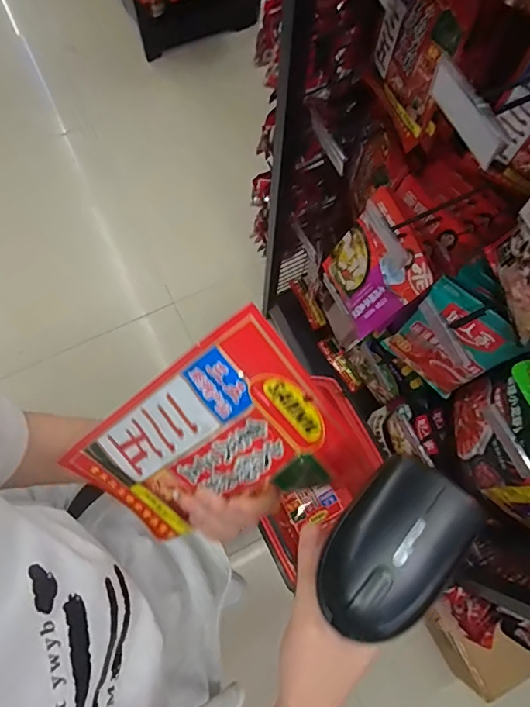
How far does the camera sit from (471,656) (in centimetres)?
118.0

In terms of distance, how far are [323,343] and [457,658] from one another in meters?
0.906

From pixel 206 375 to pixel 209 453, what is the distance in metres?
0.060

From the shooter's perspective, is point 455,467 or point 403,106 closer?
point 403,106

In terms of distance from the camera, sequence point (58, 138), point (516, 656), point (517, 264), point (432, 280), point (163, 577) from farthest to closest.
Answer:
point (58, 138) → point (516, 656) → point (432, 280) → point (517, 264) → point (163, 577)

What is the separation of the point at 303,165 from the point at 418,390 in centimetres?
52.5

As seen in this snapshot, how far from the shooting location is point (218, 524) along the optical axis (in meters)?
0.358

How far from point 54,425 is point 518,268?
57.1 centimetres

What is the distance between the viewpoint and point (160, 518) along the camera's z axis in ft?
1.310

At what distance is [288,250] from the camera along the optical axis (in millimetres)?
1192

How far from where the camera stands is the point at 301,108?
2.371 feet

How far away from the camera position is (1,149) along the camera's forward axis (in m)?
1.655

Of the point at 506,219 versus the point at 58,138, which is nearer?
the point at 506,219

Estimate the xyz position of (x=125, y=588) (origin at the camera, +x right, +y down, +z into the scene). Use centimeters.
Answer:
(-10.1, 17.0, 33.4)

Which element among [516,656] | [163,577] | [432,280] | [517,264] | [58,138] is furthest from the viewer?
[58,138]

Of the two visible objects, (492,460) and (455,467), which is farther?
(455,467)

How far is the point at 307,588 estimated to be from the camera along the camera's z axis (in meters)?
0.272

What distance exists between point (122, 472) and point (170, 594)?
14.9cm

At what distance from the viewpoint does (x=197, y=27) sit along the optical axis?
6.169 feet

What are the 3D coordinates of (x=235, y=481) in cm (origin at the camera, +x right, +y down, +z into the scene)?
(-2.2, 9.6, 34.6)

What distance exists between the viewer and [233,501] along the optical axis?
0.351 metres

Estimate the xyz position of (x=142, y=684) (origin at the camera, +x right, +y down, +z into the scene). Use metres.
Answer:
(-0.089, 0.240, 0.335)

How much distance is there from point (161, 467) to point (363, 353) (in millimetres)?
821
